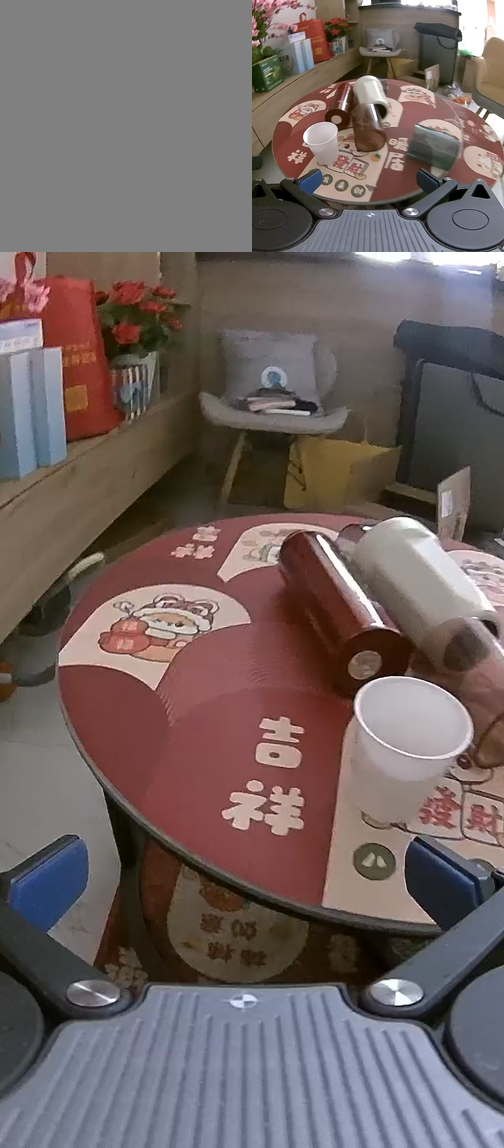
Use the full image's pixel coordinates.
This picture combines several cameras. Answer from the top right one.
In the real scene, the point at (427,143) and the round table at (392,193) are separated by 10.7 cm, point to point.
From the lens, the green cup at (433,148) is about 24.4 cm away.
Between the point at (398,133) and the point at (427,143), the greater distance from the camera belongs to the point at (398,133).
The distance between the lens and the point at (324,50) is 104.7 cm.
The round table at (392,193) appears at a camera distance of 22.1 cm.
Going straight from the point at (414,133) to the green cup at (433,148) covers 4.3 cm.
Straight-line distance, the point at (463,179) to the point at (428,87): 118.5 cm.
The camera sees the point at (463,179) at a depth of 29.2 cm.
